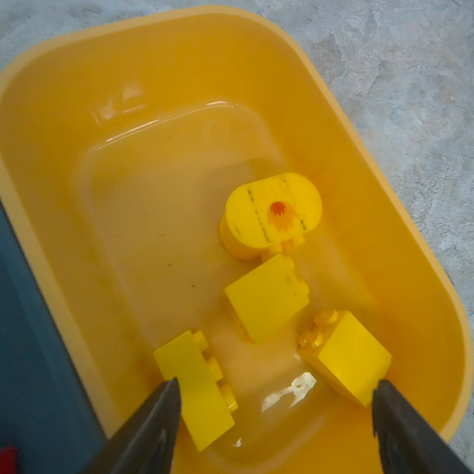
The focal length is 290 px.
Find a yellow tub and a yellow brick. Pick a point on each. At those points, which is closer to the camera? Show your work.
Yellow tub: pixel (143, 114), depth ~ 19.2 cm
Yellow brick: pixel (209, 403), depth ~ 13.8 cm
Compare the depths: 13.8 < 19.2
Closer: yellow brick
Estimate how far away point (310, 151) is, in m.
0.200
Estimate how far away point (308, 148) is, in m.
0.199
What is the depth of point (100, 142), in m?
0.184
